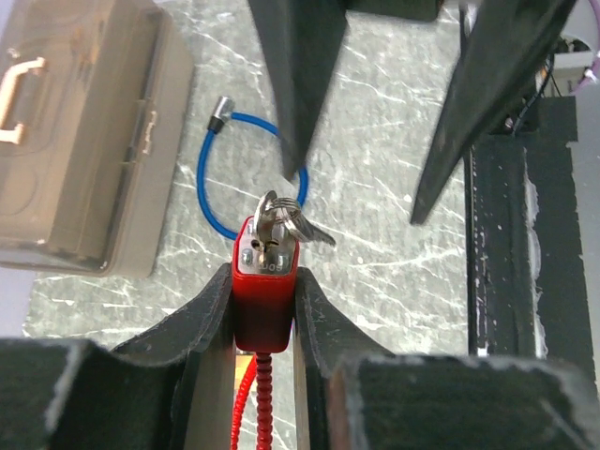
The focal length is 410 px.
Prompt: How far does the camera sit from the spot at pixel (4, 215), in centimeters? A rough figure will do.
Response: 47 cm

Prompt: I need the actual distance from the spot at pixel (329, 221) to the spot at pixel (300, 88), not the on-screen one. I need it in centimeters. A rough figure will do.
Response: 44 cm

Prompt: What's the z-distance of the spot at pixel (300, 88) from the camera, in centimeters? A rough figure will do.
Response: 15 cm

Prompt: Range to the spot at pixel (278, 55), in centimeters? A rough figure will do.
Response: 14 cm

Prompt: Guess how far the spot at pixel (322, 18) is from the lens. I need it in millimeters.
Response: 148 mm

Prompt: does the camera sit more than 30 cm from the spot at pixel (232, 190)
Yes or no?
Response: yes

